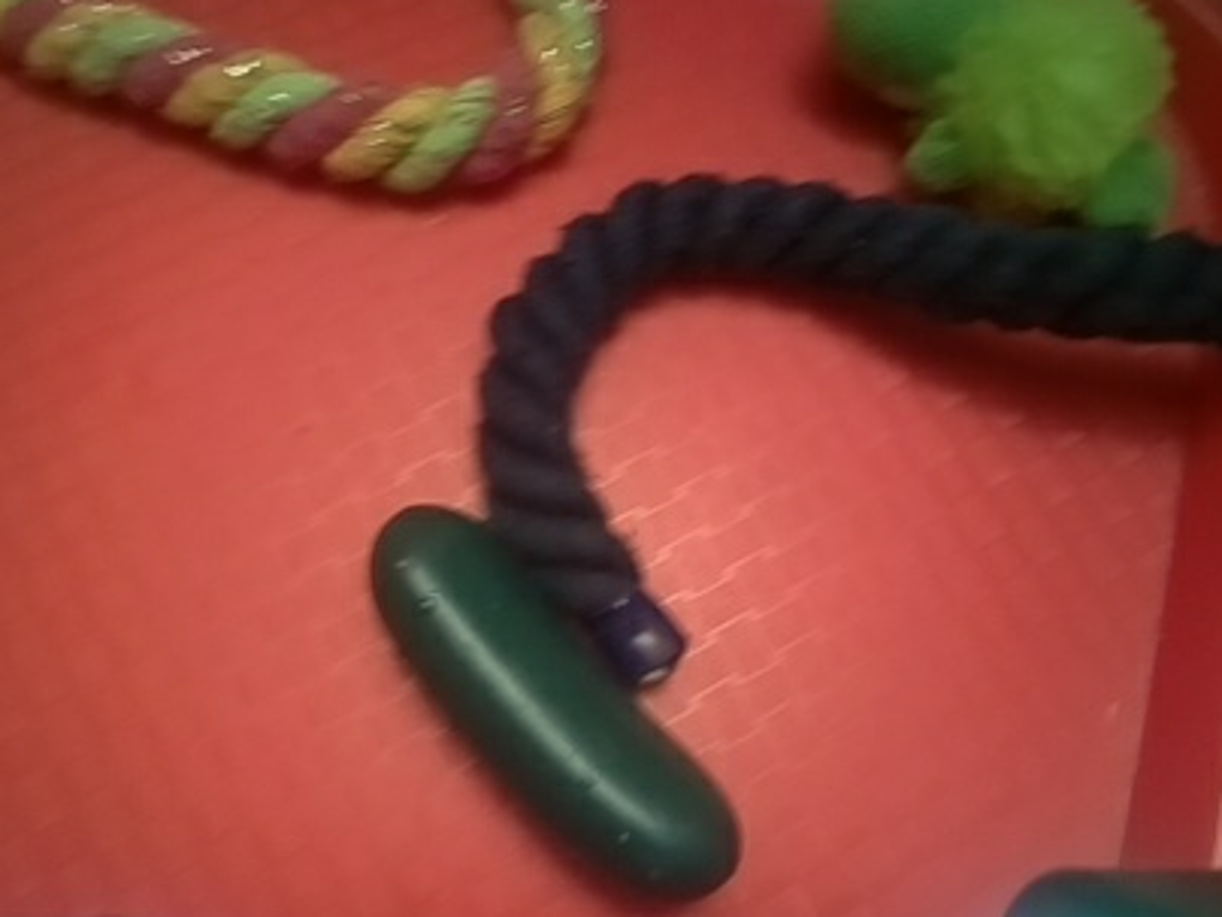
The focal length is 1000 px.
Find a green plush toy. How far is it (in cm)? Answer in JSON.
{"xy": [1011, 65], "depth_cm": 16.4}
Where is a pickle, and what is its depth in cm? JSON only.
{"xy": [555, 700], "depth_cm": 15.1}
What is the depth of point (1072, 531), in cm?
17.9
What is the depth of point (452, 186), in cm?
18.6
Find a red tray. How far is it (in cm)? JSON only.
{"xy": [1, 561], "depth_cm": 17.0}
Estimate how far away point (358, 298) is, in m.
0.182
